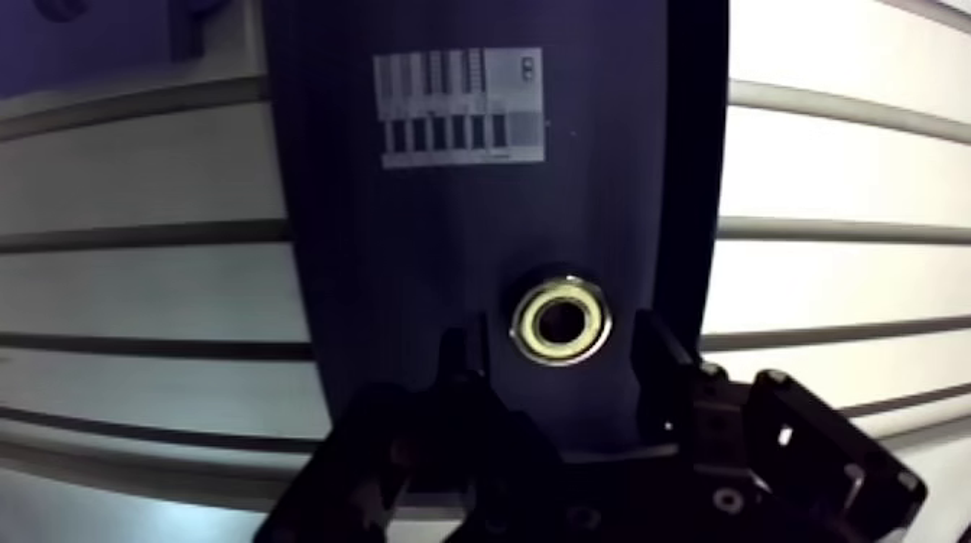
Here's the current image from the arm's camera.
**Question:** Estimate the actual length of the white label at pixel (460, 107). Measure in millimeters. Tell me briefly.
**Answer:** Tip to tip, the white label at pixel (460, 107) measures about 50 millimeters.

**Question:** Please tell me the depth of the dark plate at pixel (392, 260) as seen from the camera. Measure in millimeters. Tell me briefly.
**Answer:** From the viewpoint of this photo, the dark plate at pixel (392, 260) is 183 millimeters away.

